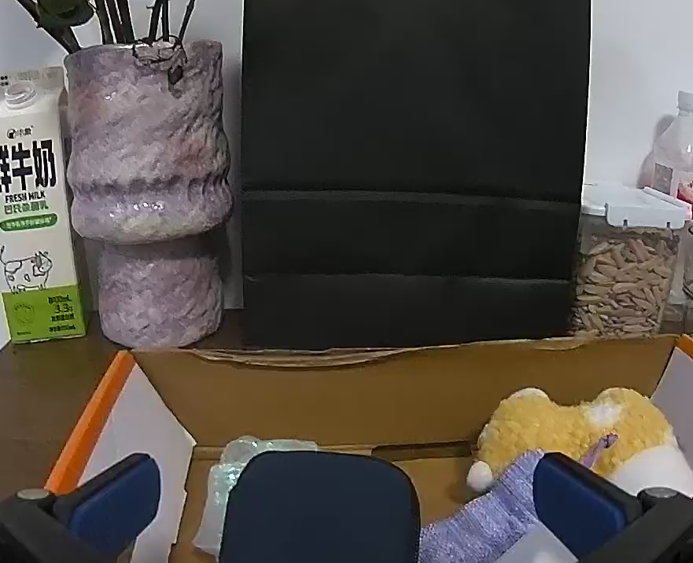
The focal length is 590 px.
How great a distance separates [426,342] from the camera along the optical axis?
17.86 inches

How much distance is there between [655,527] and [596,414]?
206 mm

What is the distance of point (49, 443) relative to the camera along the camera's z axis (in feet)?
1.082

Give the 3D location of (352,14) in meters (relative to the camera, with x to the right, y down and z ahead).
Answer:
(0.004, -0.188, 0.384)

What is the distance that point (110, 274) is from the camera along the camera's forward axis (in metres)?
0.444

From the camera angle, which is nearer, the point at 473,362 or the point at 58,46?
the point at 473,362

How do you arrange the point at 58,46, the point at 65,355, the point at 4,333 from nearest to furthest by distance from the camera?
the point at 65,355 < the point at 58,46 < the point at 4,333

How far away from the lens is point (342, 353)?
0.306 meters

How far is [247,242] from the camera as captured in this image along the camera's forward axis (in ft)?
1.407

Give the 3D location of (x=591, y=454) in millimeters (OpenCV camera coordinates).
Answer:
(113, 79, 247)

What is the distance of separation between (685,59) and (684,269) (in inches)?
8.75

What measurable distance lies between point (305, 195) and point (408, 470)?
0.209 metres

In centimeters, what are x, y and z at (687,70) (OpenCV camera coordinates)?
(34.1, -21.7, 49.2)

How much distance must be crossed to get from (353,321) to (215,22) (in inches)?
11.32

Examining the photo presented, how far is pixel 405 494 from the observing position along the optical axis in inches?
8.35

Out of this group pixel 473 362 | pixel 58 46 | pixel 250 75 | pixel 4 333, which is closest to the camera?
pixel 473 362

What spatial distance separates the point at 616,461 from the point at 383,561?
0.129 meters

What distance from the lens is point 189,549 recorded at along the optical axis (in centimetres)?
24.7

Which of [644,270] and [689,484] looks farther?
[644,270]

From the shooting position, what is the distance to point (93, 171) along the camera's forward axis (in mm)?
397

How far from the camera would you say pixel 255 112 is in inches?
15.79

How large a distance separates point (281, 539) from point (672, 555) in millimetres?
147

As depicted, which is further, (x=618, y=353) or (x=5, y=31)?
(x=5, y=31)
